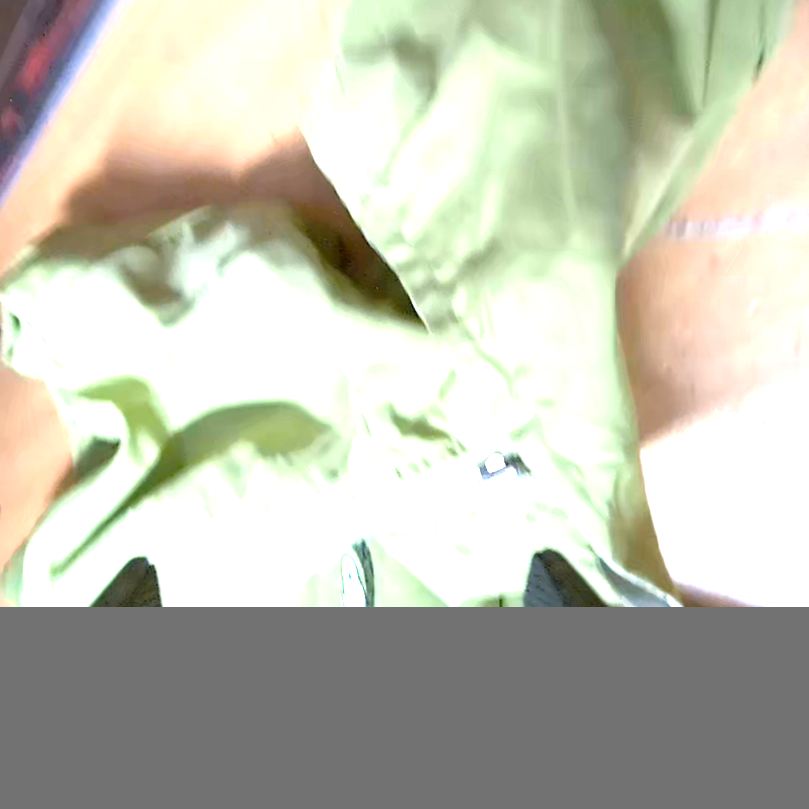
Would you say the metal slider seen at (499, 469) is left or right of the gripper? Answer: right
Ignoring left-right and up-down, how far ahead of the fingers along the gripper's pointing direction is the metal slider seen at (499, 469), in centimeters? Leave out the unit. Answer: 8.2
